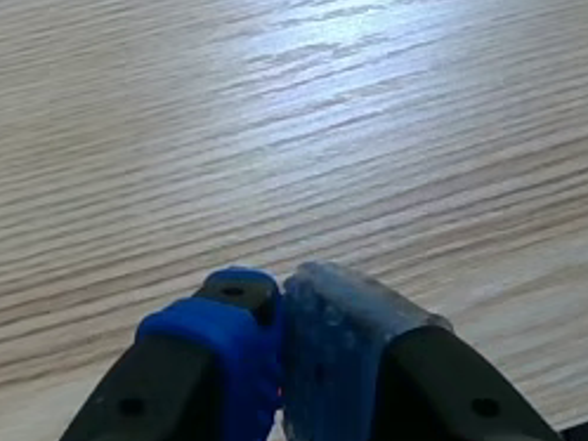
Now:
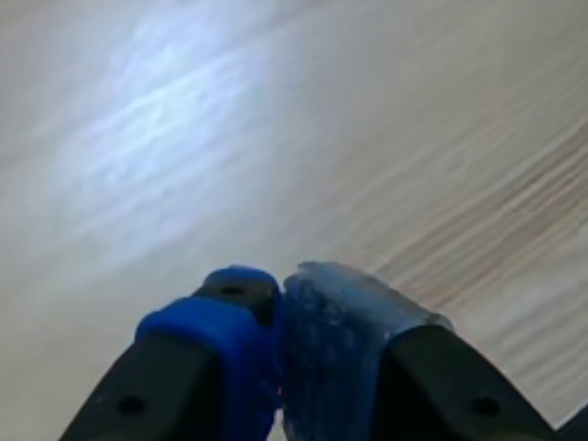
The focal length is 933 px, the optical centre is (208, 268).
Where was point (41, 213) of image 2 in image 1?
out of view
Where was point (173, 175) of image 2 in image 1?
out of view
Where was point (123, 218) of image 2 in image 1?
[287, 4]
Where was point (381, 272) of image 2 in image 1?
[559, 147]
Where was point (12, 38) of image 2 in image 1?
out of view
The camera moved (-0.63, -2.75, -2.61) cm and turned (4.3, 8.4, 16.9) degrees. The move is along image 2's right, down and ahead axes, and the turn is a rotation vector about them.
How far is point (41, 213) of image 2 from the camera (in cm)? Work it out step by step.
Match in image 1: out of view, so can't triangulate
Depth by eye ≈ 22.5 cm
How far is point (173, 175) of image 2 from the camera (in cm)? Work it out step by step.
Match in image 1: out of view, so can't triangulate
Depth by eye ≈ 23.3 cm
